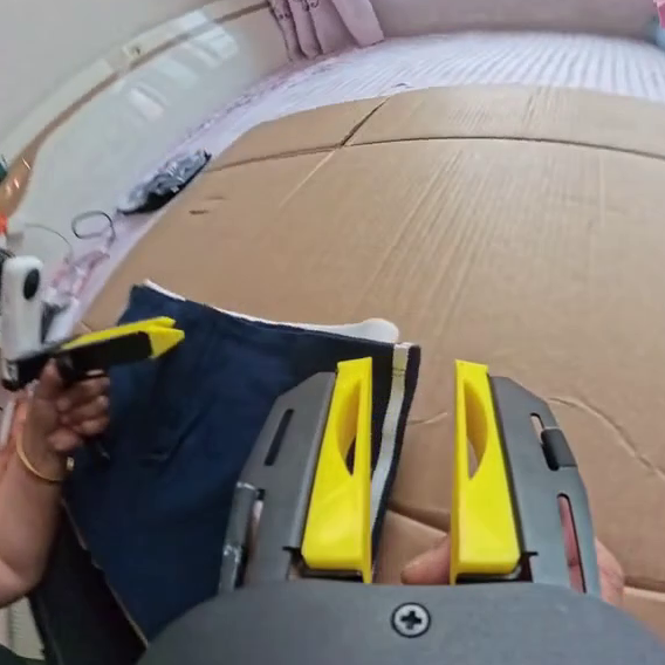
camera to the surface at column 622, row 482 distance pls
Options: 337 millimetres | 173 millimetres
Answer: 173 millimetres
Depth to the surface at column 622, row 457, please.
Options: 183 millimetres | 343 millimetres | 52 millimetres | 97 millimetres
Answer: 183 millimetres
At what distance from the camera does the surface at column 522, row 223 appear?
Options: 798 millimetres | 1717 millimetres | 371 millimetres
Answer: 371 millimetres
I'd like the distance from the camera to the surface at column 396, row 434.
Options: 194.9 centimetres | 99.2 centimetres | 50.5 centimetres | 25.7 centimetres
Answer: 25.7 centimetres
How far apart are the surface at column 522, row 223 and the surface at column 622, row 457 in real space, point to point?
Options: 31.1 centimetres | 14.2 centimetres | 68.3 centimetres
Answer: 31.1 centimetres
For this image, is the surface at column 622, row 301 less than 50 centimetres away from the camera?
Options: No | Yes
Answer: Yes
